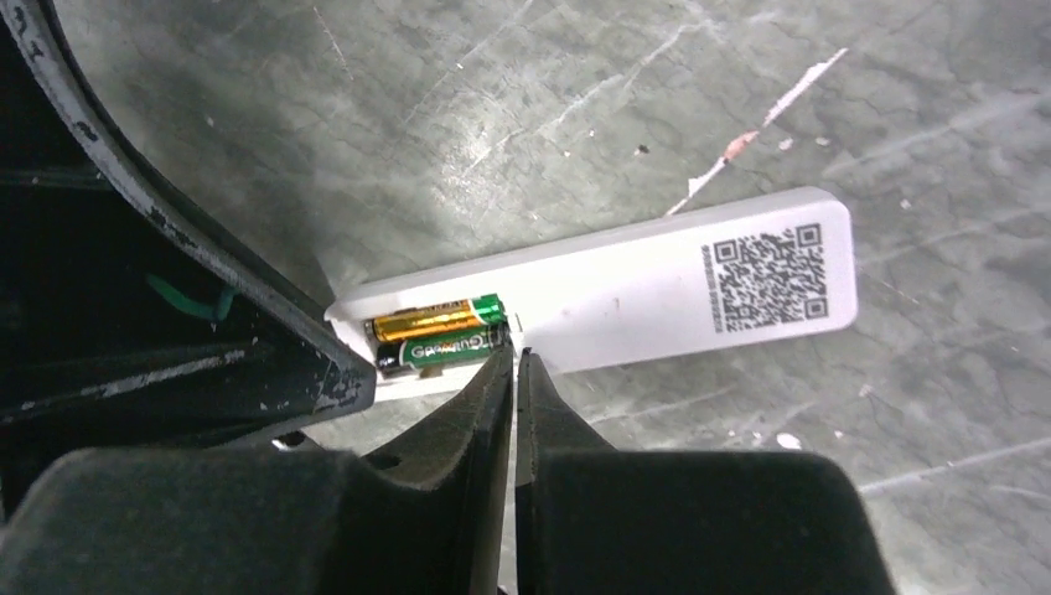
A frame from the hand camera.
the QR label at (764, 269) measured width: 3 centimetres
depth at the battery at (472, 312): 16 centimetres
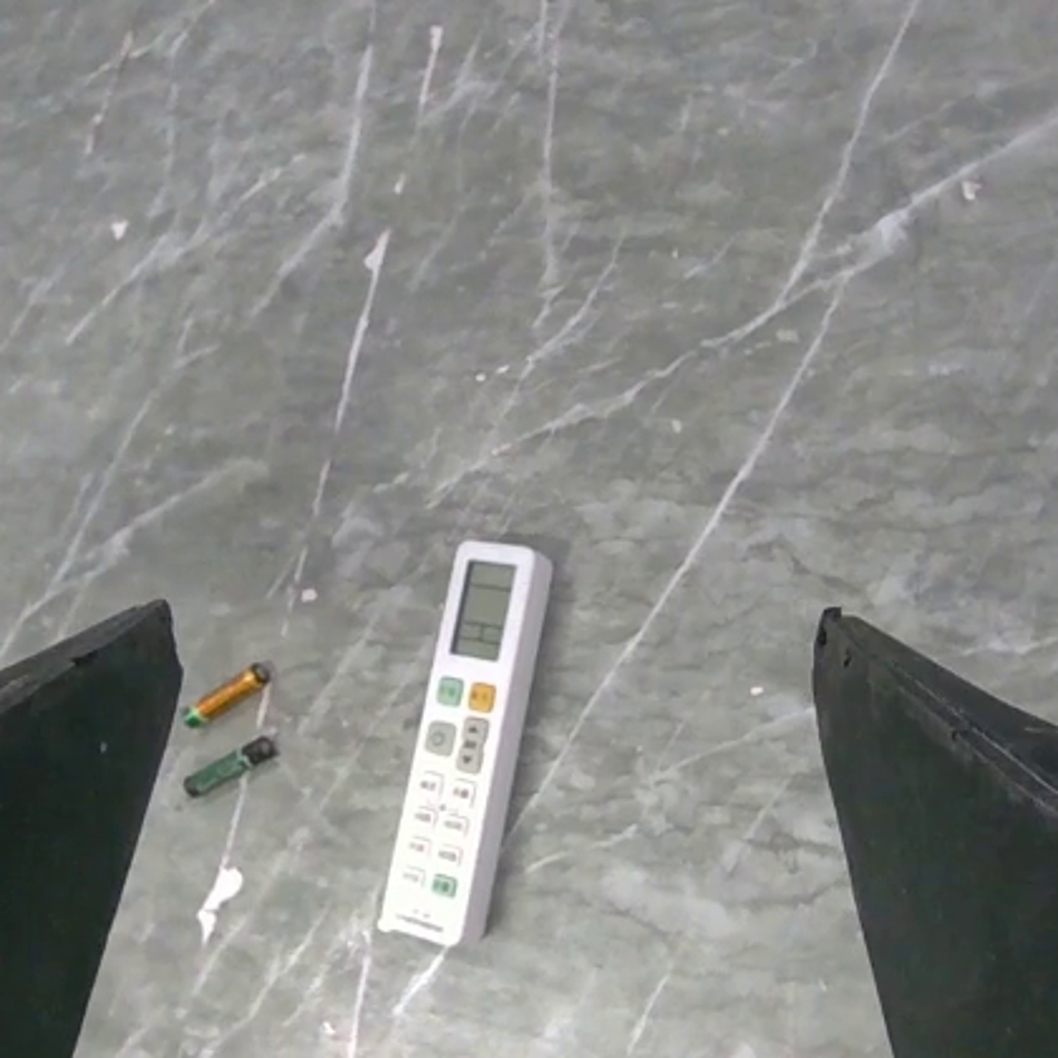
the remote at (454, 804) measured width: 4 centimetres
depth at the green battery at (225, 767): 47 centimetres
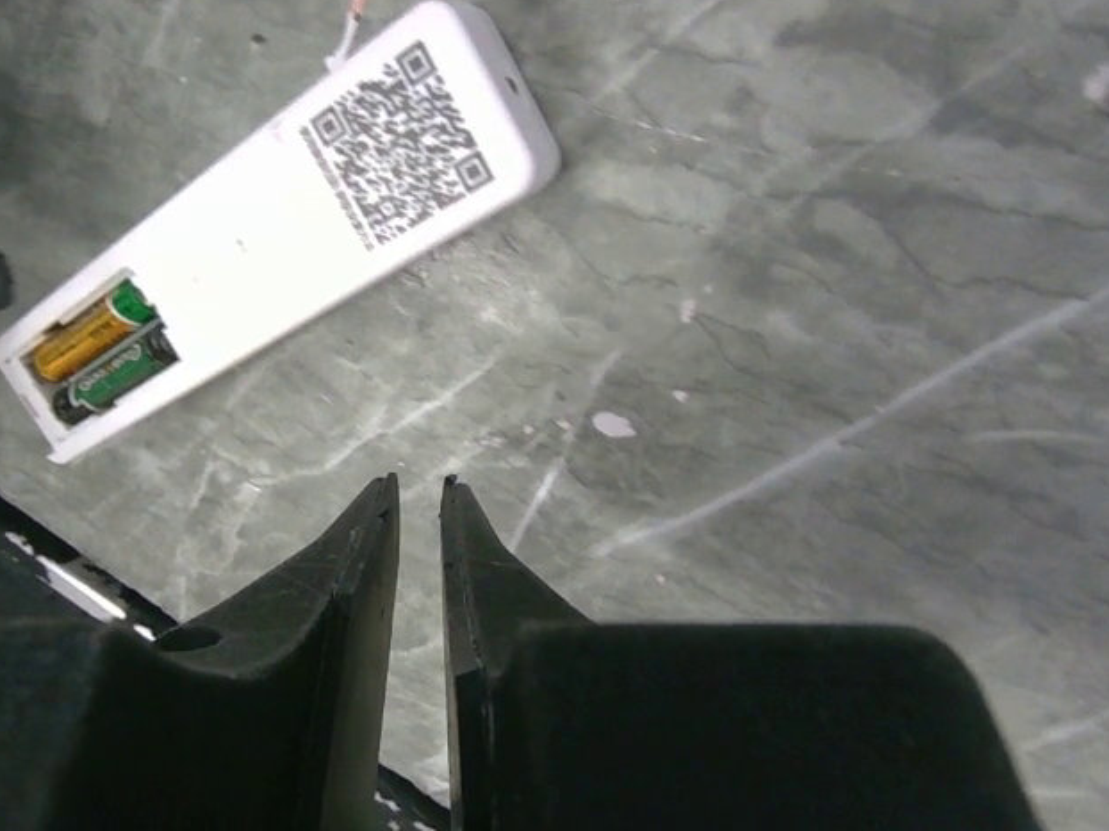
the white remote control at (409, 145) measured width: 3 centimetres
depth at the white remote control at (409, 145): 13 centimetres
